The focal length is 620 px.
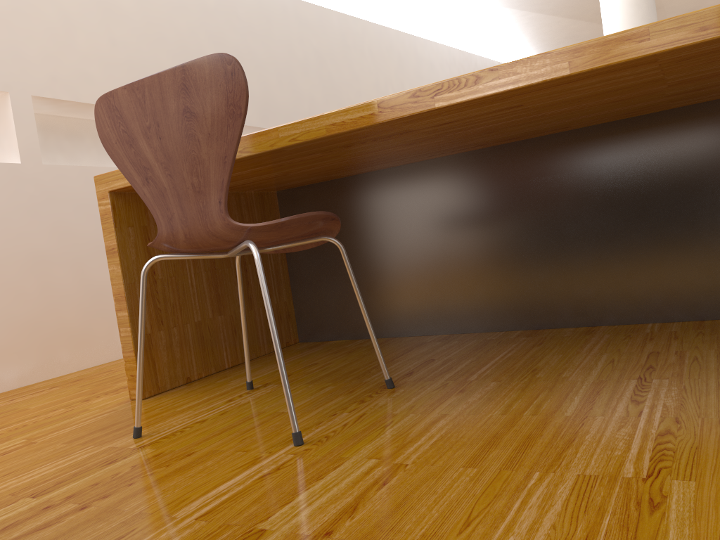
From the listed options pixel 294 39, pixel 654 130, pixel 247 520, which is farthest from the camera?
pixel 294 39

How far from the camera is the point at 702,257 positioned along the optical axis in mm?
1616

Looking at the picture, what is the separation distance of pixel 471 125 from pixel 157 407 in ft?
3.32

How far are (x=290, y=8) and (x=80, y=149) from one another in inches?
70.1

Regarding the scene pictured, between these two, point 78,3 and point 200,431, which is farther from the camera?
point 78,3

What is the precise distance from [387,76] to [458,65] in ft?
5.96

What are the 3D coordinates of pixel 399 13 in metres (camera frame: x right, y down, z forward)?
(0.35, -2.33, 5.64)

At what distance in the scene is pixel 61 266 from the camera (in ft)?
7.76

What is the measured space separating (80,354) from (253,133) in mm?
1461

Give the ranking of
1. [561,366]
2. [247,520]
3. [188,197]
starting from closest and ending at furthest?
[247,520] → [188,197] → [561,366]

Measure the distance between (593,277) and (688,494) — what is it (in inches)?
44.0

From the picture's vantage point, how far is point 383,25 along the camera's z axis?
5.05 meters

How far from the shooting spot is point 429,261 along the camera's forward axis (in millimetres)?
1991

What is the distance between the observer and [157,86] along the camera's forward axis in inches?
44.8

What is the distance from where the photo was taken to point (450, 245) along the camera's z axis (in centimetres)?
195

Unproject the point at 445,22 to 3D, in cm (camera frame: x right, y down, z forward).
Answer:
(91, -265, 668)

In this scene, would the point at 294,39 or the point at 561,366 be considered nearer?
the point at 561,366

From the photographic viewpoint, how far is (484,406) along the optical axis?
3.78 ft

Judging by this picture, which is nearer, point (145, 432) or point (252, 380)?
point (145, 432)

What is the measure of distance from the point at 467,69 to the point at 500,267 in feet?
17.7

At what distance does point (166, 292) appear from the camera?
1763mm

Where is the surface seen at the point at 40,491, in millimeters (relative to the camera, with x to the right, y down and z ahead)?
(-528, 367, 1031)

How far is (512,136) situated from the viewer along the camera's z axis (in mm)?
1704
